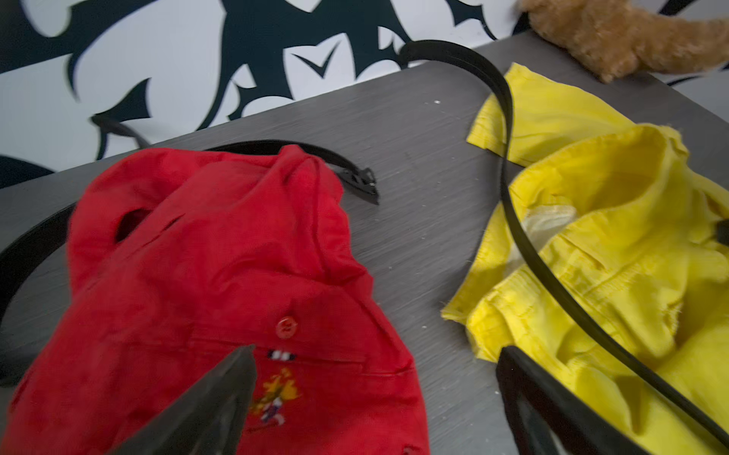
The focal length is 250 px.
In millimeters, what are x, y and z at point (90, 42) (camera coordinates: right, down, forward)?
(-348, -204, 314)

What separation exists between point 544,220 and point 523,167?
3.91 inches

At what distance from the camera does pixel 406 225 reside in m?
0.328

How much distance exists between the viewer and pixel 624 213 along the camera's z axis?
0.251 metres

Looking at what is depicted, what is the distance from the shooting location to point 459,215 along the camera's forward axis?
1.092 ft

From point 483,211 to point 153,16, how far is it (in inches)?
18.89

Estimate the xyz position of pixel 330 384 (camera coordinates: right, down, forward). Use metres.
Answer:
(-0.030, 0.112, 0.184)

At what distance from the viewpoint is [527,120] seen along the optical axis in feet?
1.281

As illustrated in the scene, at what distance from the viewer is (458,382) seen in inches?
9.60

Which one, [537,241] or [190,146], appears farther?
[190,146]

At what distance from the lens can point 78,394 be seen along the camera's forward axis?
138 mm

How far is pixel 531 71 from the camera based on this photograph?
1.485ft

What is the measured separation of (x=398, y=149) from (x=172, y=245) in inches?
12.12

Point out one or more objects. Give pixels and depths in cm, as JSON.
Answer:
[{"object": "red trousers", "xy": [205, 256], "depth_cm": 16.9}]

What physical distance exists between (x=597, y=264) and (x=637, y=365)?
8.2 centimetres

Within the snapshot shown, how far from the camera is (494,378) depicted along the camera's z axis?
0.245 metres

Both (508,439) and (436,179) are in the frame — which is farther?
(436,179)

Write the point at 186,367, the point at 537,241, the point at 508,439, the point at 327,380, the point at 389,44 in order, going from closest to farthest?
the point at 186,367, the point at 327,380, the point at 508,439, the point at 537,241, the point at 389,44
